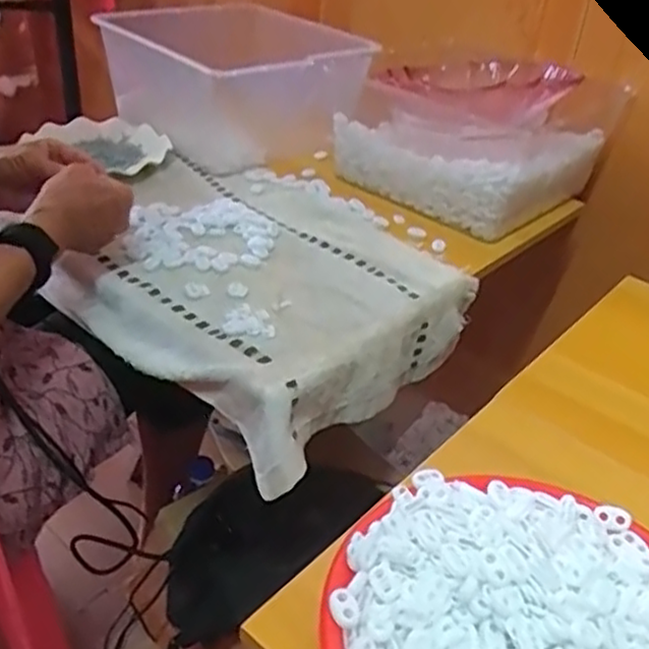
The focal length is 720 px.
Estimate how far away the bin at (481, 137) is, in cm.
91.3
